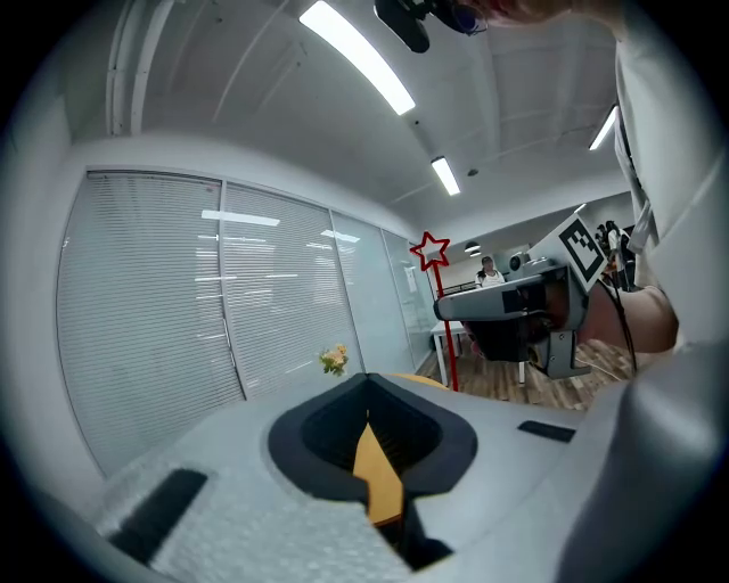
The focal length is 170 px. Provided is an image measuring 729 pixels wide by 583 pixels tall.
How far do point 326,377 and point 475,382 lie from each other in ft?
5.292

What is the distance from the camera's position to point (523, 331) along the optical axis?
0.478 feet

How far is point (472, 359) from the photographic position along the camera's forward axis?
2.152m

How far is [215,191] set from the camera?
86.1 cm

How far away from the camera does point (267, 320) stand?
3.402ft

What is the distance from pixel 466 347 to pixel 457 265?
3.436 meters

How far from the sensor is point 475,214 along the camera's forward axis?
3.194 meters

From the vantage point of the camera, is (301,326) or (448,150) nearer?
(301,326)

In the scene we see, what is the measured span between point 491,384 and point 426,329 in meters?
1.616

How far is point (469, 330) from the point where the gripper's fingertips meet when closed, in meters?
0.131

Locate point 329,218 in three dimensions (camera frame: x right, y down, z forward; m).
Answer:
(-0.376, -0.770, 1.725)

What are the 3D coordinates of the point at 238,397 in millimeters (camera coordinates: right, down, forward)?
(-727, 620, 760)

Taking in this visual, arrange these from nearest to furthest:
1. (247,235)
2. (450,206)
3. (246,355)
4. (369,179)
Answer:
(246,355), (247,235), (369,179), (450,206)

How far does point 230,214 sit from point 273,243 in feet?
1.224

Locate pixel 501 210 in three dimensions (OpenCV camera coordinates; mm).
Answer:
(2857, -1686, 2849)

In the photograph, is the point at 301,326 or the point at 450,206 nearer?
the point at 301,326

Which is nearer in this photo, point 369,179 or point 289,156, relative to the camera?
point 289,156

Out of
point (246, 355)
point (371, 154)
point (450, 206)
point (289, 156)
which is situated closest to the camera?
point (246, 355)

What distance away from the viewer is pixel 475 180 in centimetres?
293.7

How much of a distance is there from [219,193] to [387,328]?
81.84 inches

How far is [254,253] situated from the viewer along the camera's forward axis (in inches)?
41.71

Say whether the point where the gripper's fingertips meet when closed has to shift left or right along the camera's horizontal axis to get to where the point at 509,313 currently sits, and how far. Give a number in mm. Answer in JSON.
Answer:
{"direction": "right", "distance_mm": 115}

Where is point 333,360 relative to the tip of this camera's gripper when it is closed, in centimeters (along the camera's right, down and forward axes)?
(-17.4, 31.0, 73.6)

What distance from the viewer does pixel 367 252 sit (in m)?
2.108

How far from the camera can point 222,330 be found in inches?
31.59

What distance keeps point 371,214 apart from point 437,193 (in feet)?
6.275

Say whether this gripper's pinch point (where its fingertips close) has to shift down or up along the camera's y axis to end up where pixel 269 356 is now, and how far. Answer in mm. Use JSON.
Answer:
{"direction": "down", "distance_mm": 377}
